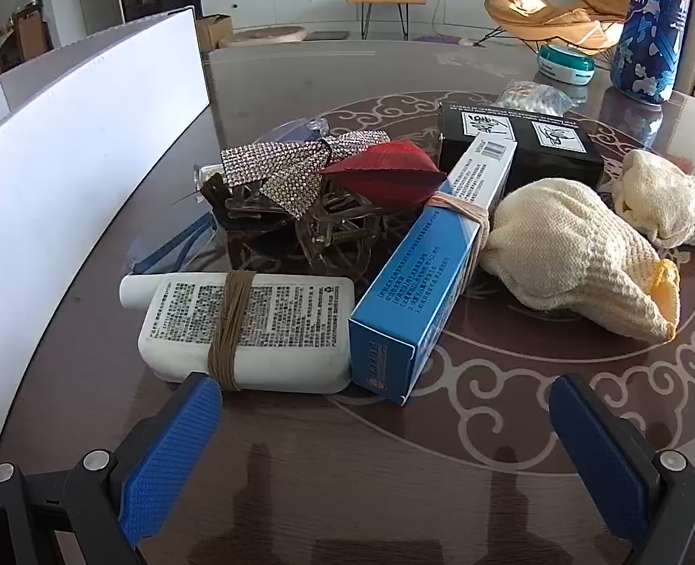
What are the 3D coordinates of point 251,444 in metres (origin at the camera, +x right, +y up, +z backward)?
(-0.033, -0.054, -0.122)

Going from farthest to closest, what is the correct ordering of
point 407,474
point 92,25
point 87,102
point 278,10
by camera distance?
point 92,25 → point 278,10 → point 87,102 → point 407,474

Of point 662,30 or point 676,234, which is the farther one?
point 662,30

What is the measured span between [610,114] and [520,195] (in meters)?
0.264

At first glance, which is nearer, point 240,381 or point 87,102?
point 240,381

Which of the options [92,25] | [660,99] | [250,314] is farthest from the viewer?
[92,25]

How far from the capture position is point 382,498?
0.353ft

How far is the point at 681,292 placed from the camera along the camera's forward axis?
0.482 feet

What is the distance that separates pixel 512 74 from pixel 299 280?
35.1 centimetres

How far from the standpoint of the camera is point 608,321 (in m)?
0.128

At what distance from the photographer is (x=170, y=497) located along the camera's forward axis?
71 mm

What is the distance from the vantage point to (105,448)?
11.9cm

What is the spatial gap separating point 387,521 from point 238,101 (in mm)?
332

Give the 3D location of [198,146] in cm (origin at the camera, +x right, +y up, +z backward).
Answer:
(-11.0, 9.6, -25.9)

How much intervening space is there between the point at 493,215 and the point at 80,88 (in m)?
0.217

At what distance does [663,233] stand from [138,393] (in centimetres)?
25.4

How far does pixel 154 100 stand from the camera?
0.754ft

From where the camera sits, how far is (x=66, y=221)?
16.6 centimetres

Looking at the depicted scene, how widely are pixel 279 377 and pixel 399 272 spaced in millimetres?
52

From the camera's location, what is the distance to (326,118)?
0.899ft

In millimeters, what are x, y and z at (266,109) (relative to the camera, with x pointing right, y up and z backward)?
(-68, 139, -293)

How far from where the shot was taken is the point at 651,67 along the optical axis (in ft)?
0.908

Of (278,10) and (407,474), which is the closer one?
(407,474)
